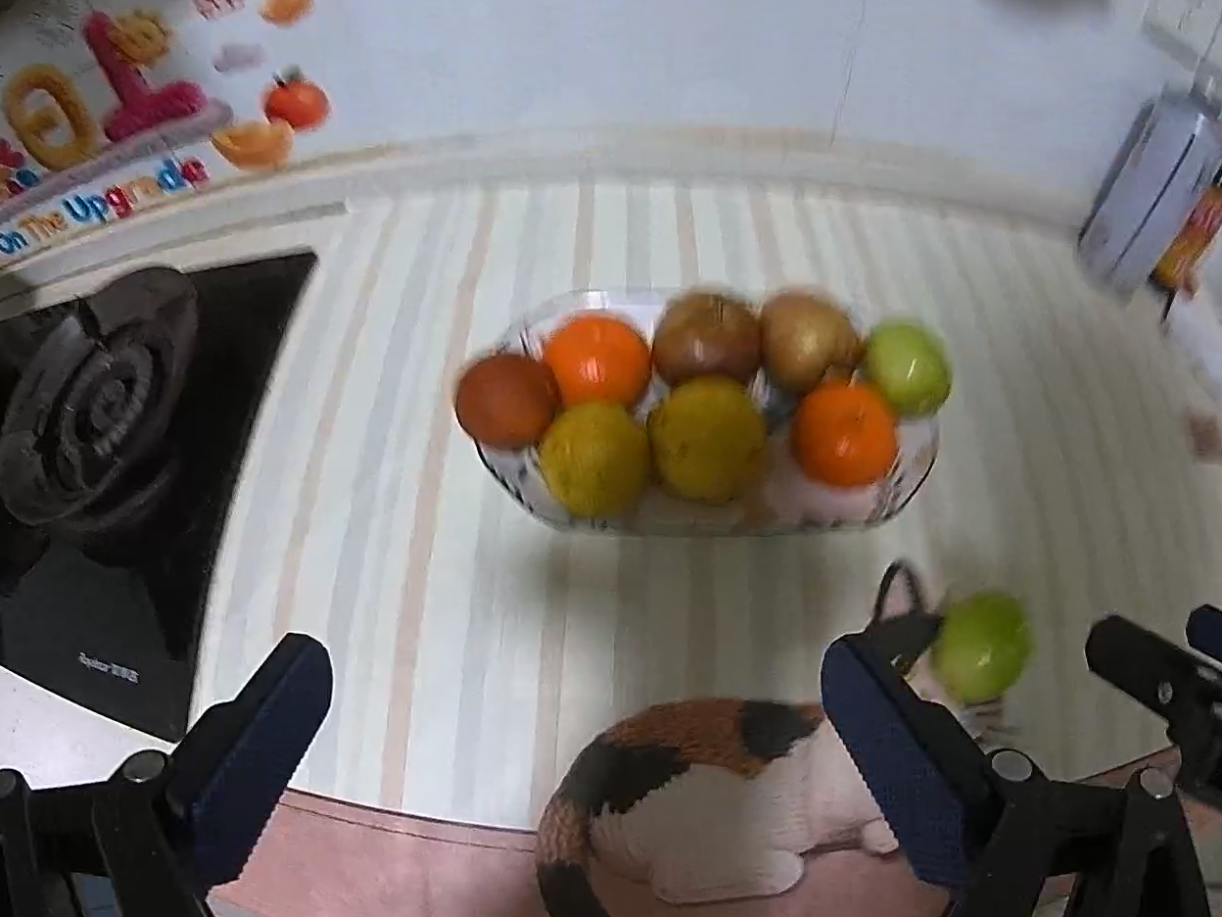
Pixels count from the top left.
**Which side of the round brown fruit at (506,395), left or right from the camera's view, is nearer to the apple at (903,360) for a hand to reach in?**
right

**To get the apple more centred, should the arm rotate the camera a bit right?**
yes

